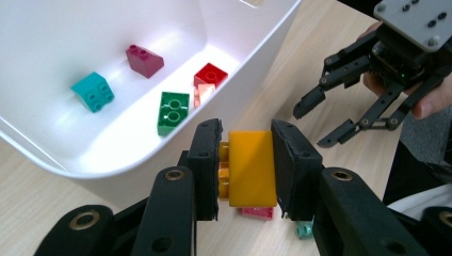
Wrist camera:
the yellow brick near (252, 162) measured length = 2.8 centimetres
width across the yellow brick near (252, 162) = 1.6 centimetres
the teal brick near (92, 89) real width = 3.3 centimetres
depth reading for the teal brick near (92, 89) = 24.6 centimetres
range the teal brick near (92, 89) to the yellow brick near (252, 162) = 22.7 centimetres
